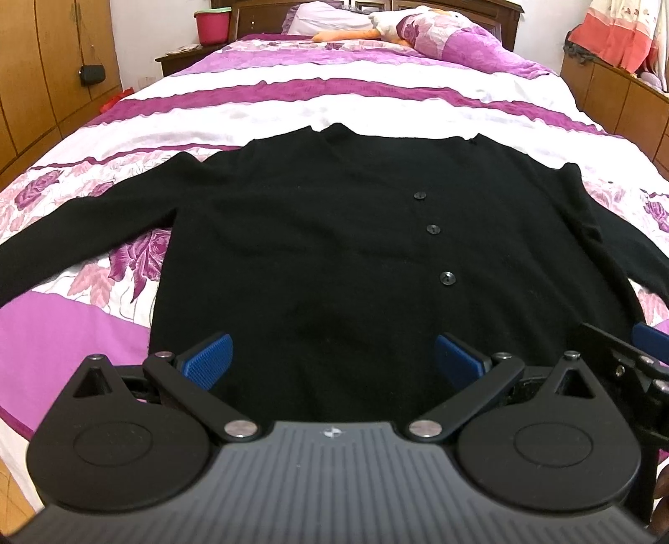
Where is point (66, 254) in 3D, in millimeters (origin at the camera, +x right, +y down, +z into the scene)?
(-268, -8, 228)

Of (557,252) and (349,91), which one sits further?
(349,91)

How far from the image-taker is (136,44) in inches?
64.01

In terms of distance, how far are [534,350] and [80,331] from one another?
0.347 metres

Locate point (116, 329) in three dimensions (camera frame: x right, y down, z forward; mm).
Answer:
(-164, 50, 191)

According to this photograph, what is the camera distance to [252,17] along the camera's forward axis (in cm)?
150.2

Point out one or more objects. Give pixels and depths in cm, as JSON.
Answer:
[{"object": "pink bucket", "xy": [212, 26], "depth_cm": 145.7}, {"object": "black buttoned cardigan", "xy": [317, 234], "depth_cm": 25.3}]

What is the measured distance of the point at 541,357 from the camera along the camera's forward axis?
0.581 ft

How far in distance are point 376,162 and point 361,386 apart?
0.845 feet

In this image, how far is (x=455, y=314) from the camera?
202 millimetres

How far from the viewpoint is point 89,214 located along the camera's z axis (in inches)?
10.29

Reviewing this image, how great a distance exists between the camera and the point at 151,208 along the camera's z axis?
263 mm

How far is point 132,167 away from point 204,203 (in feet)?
0.648

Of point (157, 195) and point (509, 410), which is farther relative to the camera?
point (157, 195)

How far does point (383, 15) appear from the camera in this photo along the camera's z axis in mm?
1215

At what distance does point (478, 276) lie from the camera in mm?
225

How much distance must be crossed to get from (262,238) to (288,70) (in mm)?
697

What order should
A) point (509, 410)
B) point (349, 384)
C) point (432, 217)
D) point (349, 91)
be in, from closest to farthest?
1. point (509, 410)
2. point (349, 384)
3. point (432, 217)
4. point (349, 91)
